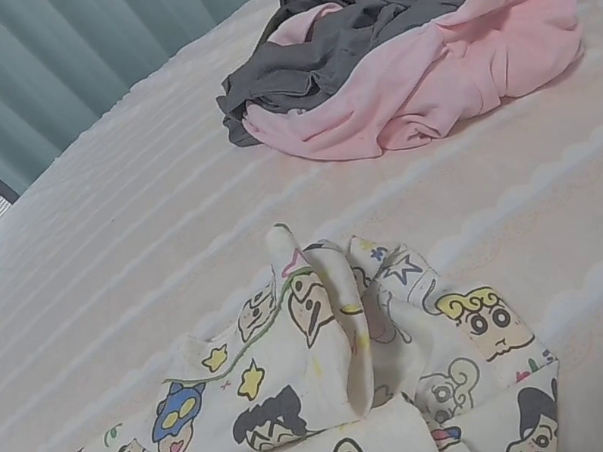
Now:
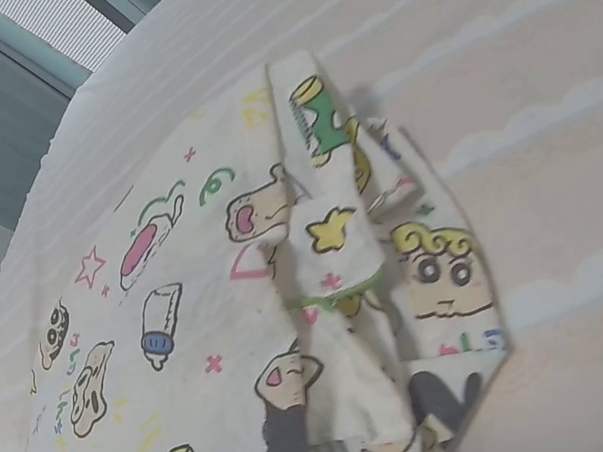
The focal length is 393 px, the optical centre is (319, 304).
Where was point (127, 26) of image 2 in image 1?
[3, 193]
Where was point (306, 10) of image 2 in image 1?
[134, 250]
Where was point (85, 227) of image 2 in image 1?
out of view
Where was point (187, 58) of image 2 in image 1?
[52, 271]
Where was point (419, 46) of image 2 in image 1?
[196, 313]
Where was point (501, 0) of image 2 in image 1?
[249, 270]
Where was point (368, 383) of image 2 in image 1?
out of view
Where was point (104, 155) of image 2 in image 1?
out of view
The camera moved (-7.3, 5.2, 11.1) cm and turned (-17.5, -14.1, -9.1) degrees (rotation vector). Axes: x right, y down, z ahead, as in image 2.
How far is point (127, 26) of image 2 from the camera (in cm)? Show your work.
Same point in image 1: (3, 193)
Lens distortion: too large to triangulate
Estimated depth ≈ 131.4 cm
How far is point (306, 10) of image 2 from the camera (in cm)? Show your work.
Same point in image 1: (134, 250)
Lens distortion: too large to triangulate
Estimated depth ≈ 30.7 cm
